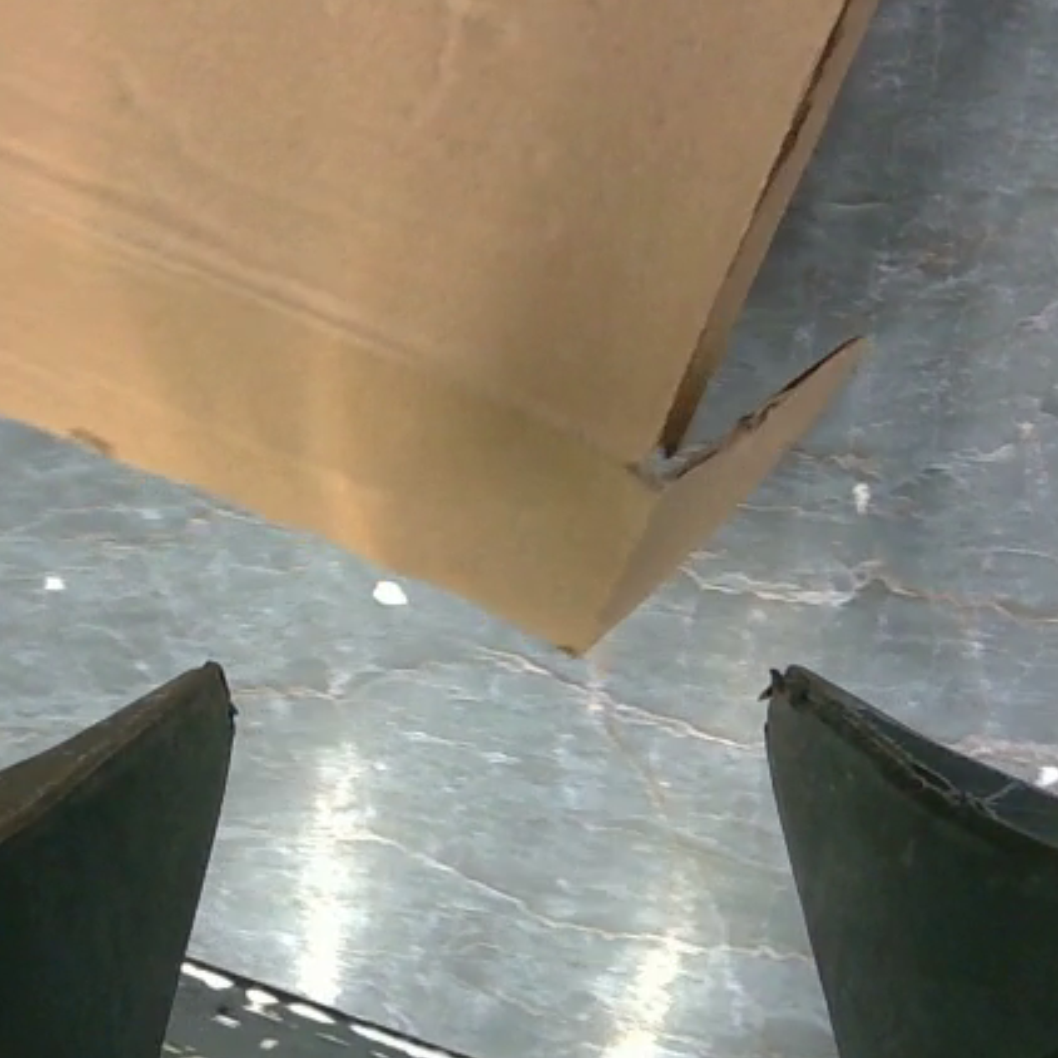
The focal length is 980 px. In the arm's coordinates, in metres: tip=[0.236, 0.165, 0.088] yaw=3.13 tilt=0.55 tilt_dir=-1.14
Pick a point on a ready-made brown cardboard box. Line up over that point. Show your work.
Ready-made brown cardboard box: pixel (382, 259)
Going straight down, the gripper lands at: (526, 631)
Error right in the image ≈ -0.016 m
Error up in the image ≈ 0.063 m
Image right, in the arm's axes = (cos(yaw), sin(yaw)) = (cos(3.13), sin(3.13)) = (-1.000, 0.012)
Image up, in the arm's axes = (-sin(yaw), cos(yaw)) = (-0.012, -1.000)
Move = error right × image right + error up × image up = -0.016 × (-1.000, 0.012) + 0.063 × (-0.012, -1.000) = (0.015, -0.063) m
Target = tip + move = (0.236, 0.165) + (0.015, -0.063) = (0.251, 0.102) m
Distance to move = √(0.015² + (-0.063)²) = 0.065 m
Already lined up (within 0.02 m)? 0.065 ≥ 0.02, so no
